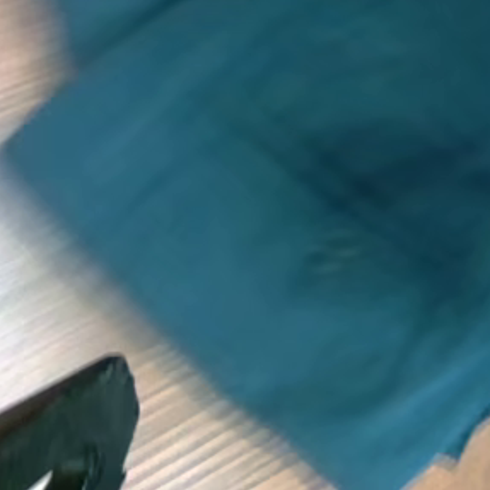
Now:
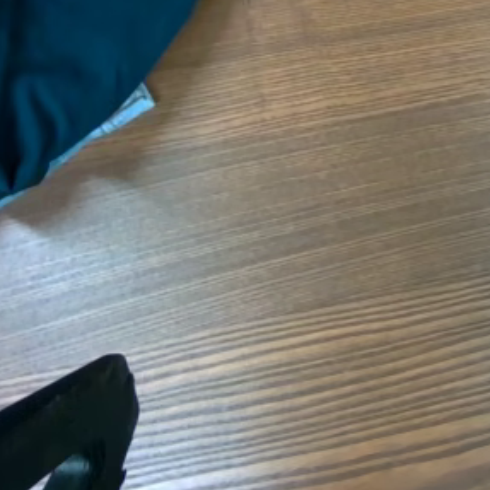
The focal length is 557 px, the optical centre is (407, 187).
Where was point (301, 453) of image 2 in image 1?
out of view
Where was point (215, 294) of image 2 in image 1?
out of view
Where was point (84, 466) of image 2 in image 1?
on the gripper
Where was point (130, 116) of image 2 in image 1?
out of view
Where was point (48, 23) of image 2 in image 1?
out of view
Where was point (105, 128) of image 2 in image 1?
out of view
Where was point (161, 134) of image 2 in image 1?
out of view
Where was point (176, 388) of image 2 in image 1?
out of view
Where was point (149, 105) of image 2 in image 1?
out of view
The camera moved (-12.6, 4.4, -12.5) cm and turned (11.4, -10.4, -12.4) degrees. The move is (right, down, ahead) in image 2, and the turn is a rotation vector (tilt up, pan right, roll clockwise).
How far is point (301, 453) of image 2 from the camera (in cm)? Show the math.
In image 1: out of view, so can't triangulate
Depth ≈ 36.1 cm
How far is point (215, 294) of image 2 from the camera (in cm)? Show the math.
In image 1: out of view, so can't triangulate
Depth ≈ 35.3 cm
